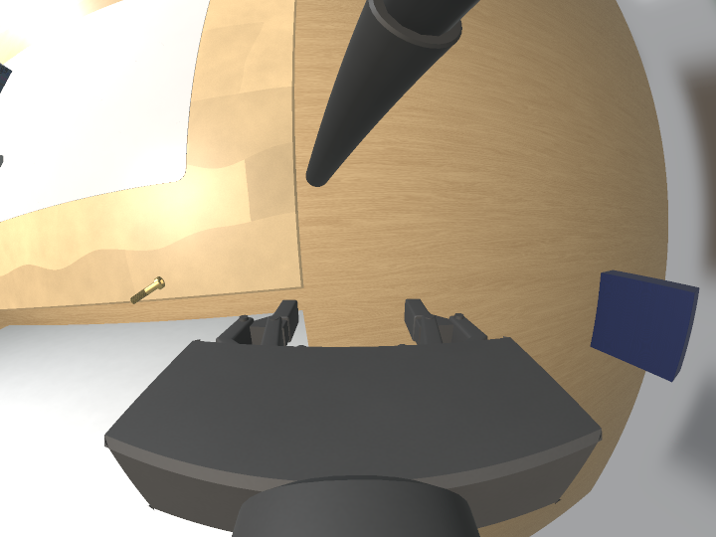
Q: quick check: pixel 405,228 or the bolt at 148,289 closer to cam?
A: The bolt at 148,289.
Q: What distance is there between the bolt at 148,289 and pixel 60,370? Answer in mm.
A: 837 millimetres.
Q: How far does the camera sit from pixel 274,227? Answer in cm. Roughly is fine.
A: 20 centimetres.
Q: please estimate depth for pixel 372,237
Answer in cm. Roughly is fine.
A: 113 centimetres.
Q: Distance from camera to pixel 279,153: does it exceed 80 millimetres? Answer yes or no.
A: Yes.
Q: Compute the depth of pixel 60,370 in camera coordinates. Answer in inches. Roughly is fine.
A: 19 inches.
